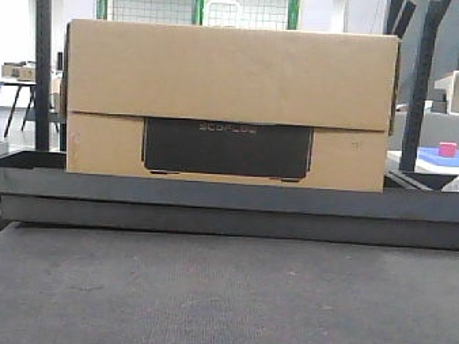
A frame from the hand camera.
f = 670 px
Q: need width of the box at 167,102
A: Around 21.4 centimeters
